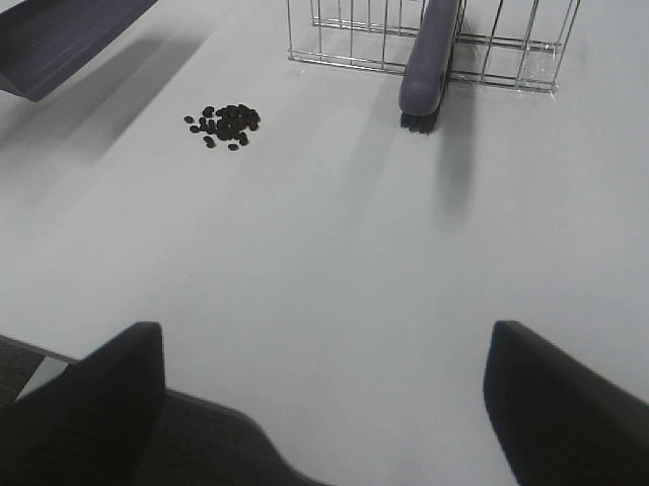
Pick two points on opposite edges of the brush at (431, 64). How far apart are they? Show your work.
Physical size: about 3.2 cm
Edge pixels: (408, 59), (449, 69)
Apparent size = sqrt((449 - 408)^2 + (69 - 59)^2) = 42 px
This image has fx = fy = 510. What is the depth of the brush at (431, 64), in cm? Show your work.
Depth = focal length * physical size / apparent size = 510 * 3.2 / 42 = 38.9 cm
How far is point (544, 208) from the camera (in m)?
0.440
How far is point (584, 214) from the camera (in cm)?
43.3
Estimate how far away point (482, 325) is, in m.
0.371
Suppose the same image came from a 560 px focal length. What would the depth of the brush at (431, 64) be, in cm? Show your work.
Depth = focal length * physical size / apparent size = 560 * 3.2 / 42 = 42.7 cm
